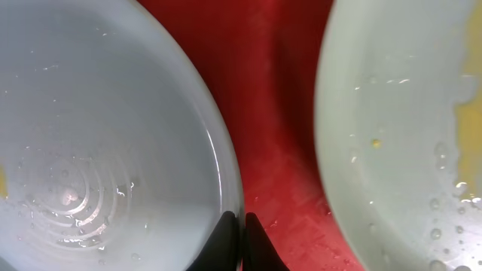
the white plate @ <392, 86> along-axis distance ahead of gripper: 1.2 cm
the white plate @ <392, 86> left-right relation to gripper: right
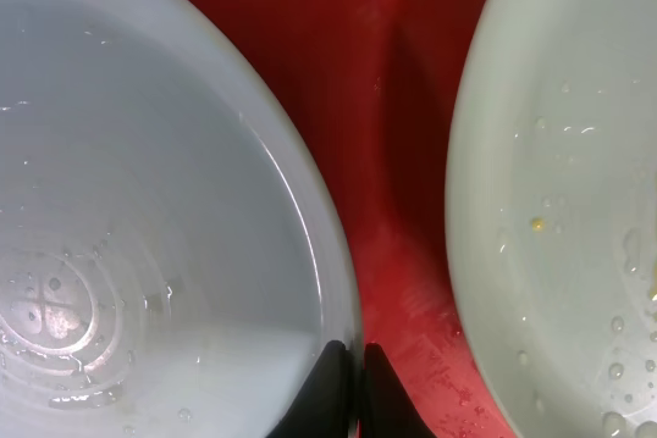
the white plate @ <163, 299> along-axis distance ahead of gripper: 1.7 cm
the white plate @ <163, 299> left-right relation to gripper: left
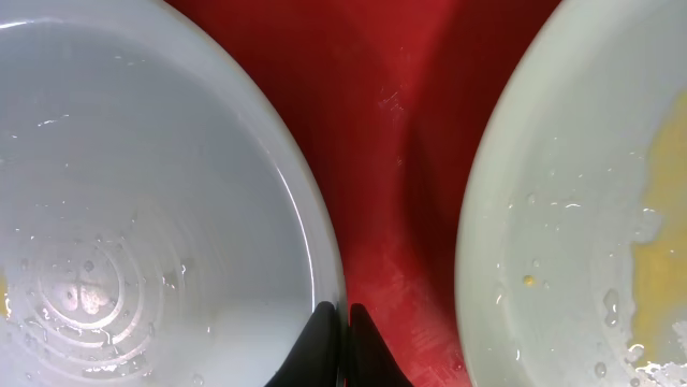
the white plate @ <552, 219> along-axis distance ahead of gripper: 1.0 cm
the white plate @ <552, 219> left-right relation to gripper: right
